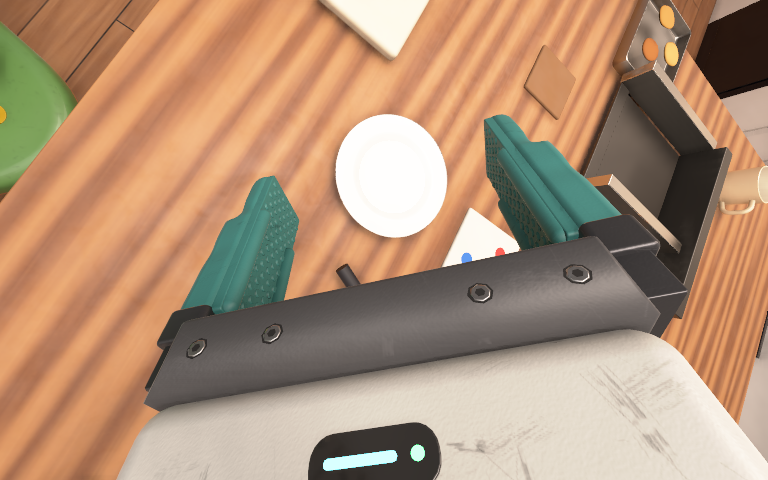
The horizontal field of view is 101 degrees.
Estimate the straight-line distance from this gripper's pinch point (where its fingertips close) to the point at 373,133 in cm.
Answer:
33.0

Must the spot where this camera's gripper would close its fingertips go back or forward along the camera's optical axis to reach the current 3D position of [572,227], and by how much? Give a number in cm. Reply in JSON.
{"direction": "back", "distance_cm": 7.0}

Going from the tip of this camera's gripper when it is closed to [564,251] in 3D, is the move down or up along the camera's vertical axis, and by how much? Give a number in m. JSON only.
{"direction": "down", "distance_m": 0.033}

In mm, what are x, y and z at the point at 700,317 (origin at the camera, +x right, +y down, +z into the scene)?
(818, 200, 829)

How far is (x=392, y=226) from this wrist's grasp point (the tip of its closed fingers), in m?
0.321

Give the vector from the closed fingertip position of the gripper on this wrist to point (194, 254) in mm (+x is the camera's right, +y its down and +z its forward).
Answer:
(-225, 48, 232)

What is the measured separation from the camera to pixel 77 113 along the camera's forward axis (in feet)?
1.111

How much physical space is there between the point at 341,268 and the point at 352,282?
0.080 feet

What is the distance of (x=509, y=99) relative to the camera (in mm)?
570

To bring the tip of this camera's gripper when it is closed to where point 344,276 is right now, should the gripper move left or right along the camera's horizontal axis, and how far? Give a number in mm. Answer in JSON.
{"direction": "left", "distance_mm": 53}

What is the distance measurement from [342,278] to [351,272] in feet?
0.048

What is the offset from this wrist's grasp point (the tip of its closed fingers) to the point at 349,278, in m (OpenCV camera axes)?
(-0.046, 0.083, 0.287)

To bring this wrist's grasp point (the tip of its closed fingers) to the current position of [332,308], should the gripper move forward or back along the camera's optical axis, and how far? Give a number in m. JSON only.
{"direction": "back", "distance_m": 0.083}

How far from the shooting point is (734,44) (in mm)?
2017

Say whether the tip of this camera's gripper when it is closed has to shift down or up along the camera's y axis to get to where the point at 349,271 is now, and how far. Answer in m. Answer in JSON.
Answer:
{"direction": "down", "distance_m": 0.074}

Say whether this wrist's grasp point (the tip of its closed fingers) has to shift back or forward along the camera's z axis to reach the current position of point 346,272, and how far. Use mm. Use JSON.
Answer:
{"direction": "forward", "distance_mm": 285}

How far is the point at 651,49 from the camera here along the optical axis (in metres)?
0.666

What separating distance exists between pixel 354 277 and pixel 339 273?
0.022 m

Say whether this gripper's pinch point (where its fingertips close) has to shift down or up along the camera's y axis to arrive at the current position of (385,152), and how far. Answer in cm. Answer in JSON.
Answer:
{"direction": "up", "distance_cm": 9.8}

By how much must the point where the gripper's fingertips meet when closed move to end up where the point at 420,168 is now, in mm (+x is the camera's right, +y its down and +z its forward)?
(57, -80, 345)
